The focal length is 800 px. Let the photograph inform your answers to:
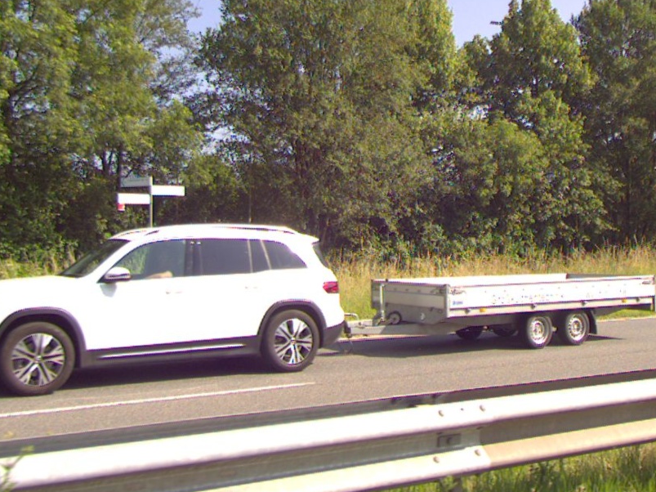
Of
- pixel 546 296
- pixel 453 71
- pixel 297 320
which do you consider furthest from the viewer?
pixel 453 71

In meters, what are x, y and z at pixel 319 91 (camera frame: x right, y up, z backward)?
(-0.24, 4.65, -25.12)

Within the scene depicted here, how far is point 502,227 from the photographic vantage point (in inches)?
1233

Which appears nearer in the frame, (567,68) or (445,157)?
(445,157)

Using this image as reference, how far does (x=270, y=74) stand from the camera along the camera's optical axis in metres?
27.2

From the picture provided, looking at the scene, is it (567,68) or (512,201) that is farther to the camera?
(567,68)

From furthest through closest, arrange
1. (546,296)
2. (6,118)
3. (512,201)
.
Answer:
(512,201)
(6,118)
(546,296)

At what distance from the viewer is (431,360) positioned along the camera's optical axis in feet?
33.1

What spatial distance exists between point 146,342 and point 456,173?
25.1 meters

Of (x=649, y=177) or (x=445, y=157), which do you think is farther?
(x=649, y=177)

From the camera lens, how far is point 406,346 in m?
11.5

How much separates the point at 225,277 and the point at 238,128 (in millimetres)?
18577

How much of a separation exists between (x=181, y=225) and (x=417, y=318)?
73.2 ft

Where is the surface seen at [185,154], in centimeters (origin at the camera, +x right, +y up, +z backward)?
(-414, 257, -2354)

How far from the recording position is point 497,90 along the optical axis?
113ft

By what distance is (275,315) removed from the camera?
934 cm

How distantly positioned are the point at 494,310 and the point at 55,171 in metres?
16.8

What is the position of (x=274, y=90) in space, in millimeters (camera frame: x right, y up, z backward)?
(-1711, 4813, -25792)

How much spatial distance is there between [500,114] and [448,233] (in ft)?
21.3

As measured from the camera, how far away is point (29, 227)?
75.7 ft

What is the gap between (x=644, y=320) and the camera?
12522mm

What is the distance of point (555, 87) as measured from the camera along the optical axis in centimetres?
3414

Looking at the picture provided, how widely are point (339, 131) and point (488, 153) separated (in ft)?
32.2
